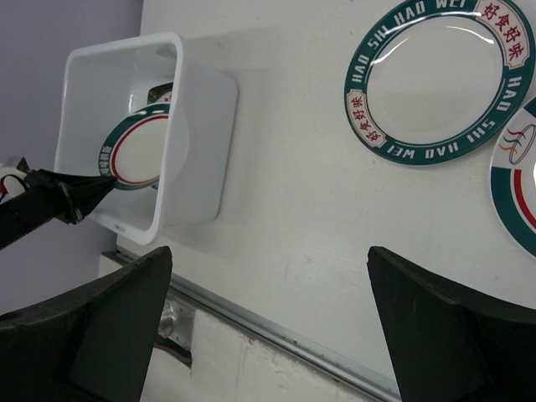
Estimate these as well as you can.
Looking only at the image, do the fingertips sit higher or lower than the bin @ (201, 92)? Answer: lower
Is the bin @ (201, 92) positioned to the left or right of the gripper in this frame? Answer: left
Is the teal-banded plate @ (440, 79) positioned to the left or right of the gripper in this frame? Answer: right
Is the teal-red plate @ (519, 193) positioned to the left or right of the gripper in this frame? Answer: right
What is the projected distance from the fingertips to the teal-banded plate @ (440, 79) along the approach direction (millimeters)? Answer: 276
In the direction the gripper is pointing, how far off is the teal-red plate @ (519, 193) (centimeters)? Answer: 14.2
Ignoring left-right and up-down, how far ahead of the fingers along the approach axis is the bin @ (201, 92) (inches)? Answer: 14.6
